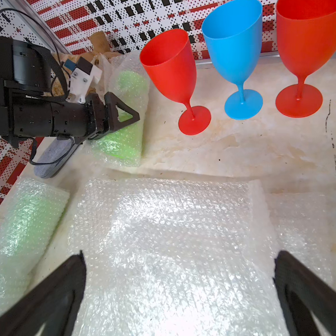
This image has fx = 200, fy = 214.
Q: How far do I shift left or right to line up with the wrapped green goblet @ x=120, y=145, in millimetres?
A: left 114 mm
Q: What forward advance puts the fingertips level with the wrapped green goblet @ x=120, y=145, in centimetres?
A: 29.8 cm
